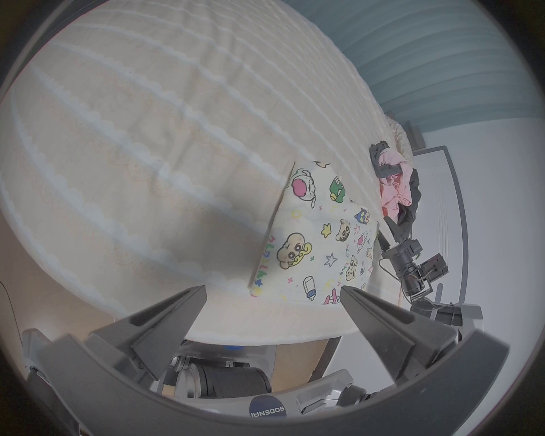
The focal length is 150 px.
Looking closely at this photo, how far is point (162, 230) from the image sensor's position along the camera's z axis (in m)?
0.124

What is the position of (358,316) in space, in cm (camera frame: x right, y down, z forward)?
(5.0, 5.6, 6.7)

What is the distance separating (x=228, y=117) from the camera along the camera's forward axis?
0.169m

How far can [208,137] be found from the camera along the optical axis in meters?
0.155

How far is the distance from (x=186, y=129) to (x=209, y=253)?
14.5 centimetres

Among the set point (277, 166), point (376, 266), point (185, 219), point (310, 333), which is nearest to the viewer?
point (185, 219)

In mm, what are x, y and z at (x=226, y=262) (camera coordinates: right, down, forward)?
(-52, 50, 158)

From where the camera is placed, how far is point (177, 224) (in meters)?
0.133

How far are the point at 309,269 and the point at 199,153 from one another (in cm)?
20.0

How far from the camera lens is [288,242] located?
6.80 inches

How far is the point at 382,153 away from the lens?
0.452m

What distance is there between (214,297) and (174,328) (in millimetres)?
100

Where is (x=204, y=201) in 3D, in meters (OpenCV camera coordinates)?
(-0.073, -0.018, 0.150)

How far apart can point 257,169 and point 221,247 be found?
10.7cm

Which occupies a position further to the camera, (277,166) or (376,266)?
(376,266)

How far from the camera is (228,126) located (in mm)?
170

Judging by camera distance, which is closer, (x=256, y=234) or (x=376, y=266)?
(x=256, y=234)

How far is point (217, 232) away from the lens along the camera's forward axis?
0.513 ft

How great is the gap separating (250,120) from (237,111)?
0.022 metres

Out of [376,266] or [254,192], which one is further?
[376,266]

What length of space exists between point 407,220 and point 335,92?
667 mm

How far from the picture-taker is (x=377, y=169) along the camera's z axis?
1.455ft

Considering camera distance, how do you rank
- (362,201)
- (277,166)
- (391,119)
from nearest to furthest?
(277,166) < (362,201) < (391,119)
